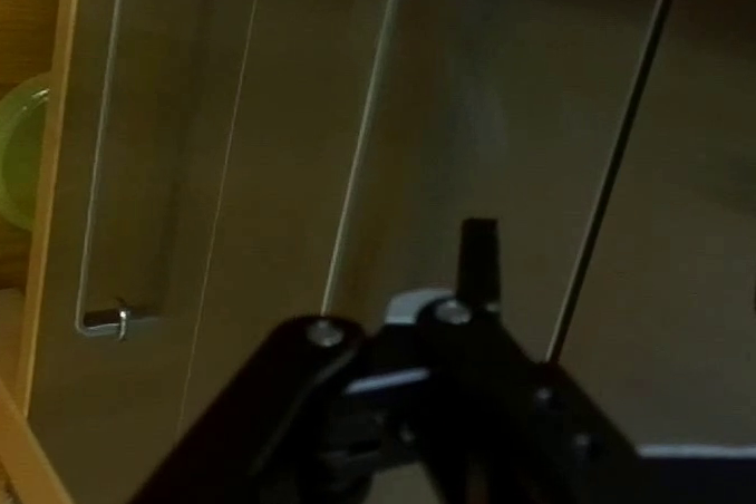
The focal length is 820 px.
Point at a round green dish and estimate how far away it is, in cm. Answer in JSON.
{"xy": [10, 136], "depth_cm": 76.4}
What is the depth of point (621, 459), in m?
0.09
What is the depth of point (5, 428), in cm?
66.7
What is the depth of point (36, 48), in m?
0.77
